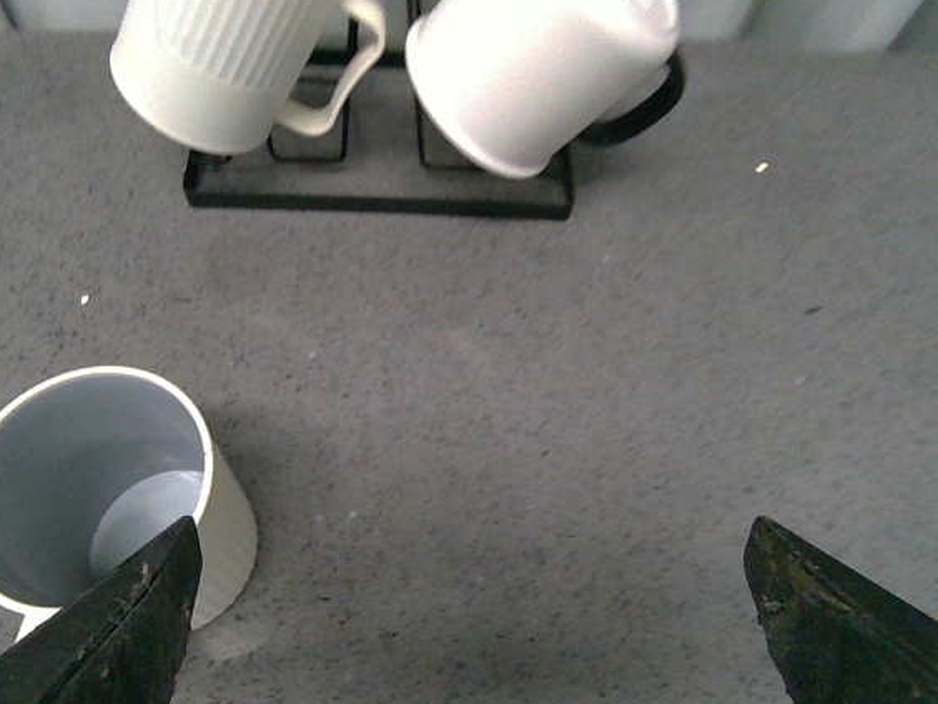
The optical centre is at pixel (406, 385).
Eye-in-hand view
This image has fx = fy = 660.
What is the vector from the point where the gripper's fingertips close together to the smooth white mug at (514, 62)? Camera axes: x right, y down, z forward. Unit: centimetres. (3.6, -15.5, 17.0)
Relative to the point where the closed fingertips meet, find the position of the cup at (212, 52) along the camera axes x right, y down, z forward. Give the answer in centimetres. (-8.9, -16.2, 17.5)
